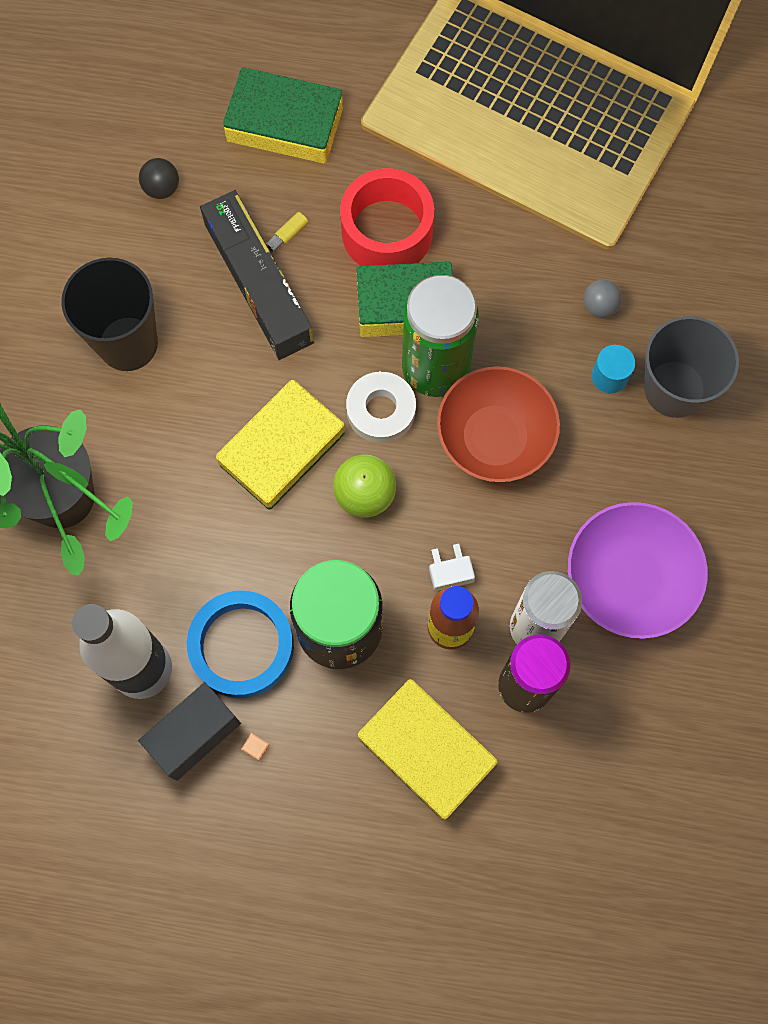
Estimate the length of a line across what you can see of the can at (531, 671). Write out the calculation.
True size ≈ 5.1 cm
Opposite edges: (511, 654), (555, 693)
Size in pixels = √((555 − 511)² + (693 − 654)²) = 59 px
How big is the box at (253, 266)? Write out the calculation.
True size ≈ 18.5 cm
Opposite edges: (216, 198), (299, 350)
Size in pixels = √((299 − 216)² + (350 − 198)²) = 173 px
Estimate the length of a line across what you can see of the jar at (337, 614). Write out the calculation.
True size ≈ 8.3 cm
Opposite edges: (290, 614), (382, 614)
Size in pixels = 382 − 290 = 92 px
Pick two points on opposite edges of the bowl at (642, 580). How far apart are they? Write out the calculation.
True size ≈ 13.5 cm
Opposite edges: (611, 506), (665, 633)
Size in pixels = √((665 − 611)² + (633 − 506)²) = 138 px
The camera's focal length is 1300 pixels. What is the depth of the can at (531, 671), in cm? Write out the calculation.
Distance from the camera = focal length × true size ÷ size in pixels = 1300 × 5.1 ÷ 59 = 112.4 cm
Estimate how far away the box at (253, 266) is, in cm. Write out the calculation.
Distance from the camera = focal length × true size ÷ size in pixels = 1300 × 18.5 ÷ 173 = 139.0 cm
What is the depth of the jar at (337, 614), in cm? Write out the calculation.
Distance from the camera = focal length × true size ÷ size in pixels = 1300 × 8.3 ÷ 92 = 117.3 cm
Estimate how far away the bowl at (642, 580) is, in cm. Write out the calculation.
Distance from the camera = focal length × true size ÷ size in pixels = 1300 × 13.5 ÷ 138 = 127.2 cm
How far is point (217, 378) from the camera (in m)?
1.359
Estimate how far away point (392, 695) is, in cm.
126.8
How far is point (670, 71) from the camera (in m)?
1.425
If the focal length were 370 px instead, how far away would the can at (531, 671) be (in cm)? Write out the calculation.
Distance from the camera = focal length × true size ÷ size in pixels = 370 × 5.1 ÷ 59 = 32.0 cm
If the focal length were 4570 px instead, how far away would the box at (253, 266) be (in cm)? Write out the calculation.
Distance from the camera = focal length × true size ÷ size in pixels = 4570 × 18.5 ÷ 173 = 488.7 cm
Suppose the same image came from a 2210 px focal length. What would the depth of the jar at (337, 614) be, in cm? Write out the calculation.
Distance from the camera = focal length × true size ÷ size in pixels = 2210 × 8.3 ÷ 92 = 199.4 cm
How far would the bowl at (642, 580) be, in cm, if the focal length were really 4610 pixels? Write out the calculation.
Distance from the camera = focal length × true size ÷ size in pixels = 4610 × 13.5 ÷ 138 = 451.0 cm
